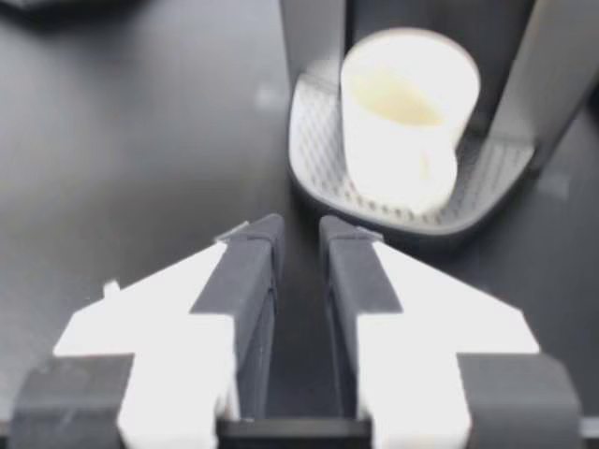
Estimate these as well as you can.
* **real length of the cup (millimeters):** 116
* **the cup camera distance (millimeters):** 392
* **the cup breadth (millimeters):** 74
